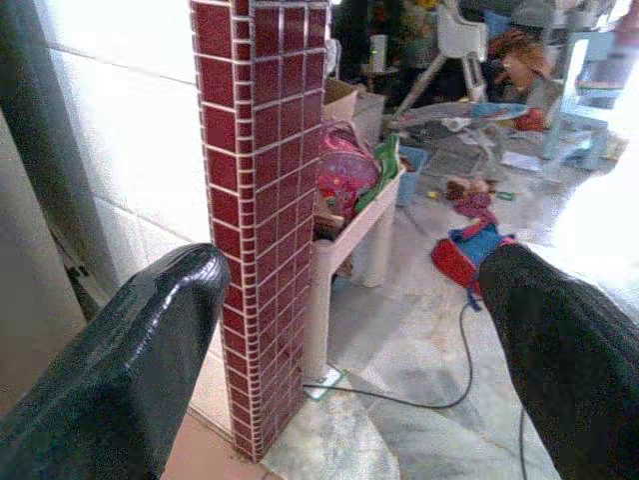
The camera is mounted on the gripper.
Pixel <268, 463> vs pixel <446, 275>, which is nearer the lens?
pixel <268, 463>
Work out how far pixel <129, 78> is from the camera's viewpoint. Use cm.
47.7 centimetres
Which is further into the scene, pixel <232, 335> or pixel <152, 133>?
pixel <232, 335>
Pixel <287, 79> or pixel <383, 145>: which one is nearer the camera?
pixel <287, 79>
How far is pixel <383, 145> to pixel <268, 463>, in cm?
74.8 centimetres
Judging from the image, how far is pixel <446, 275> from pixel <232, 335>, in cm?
84.8 centimetres
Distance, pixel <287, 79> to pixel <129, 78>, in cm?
19.0 centimetres
